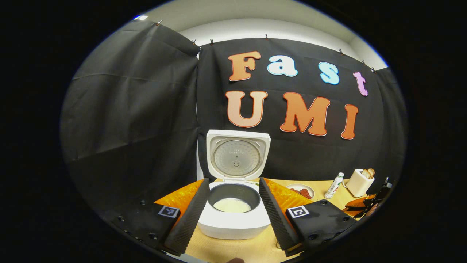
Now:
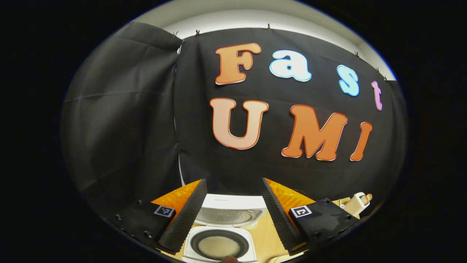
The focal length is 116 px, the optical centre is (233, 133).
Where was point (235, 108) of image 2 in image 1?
[244, 97]
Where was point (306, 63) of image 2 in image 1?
[293, 63]
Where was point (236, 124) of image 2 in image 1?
[245, 108]
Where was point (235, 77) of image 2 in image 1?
[244, 76]
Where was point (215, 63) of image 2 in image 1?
[228, 66]
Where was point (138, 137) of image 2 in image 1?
[170, 116]
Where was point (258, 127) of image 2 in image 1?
[261, 109]
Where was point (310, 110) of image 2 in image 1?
[298, 95]
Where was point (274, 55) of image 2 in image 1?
[270, 59]
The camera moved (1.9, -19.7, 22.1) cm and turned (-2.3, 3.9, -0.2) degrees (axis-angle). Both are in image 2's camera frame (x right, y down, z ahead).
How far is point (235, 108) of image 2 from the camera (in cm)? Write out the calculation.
Match in image 1: (244, 97)
Lens distortion: too large to triangulate
Depth: about 64.3 cm
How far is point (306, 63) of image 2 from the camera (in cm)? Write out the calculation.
Match in image 1: (293, 63)
Lens distortion: too large to triangulate
Depth: about 45.5 cm
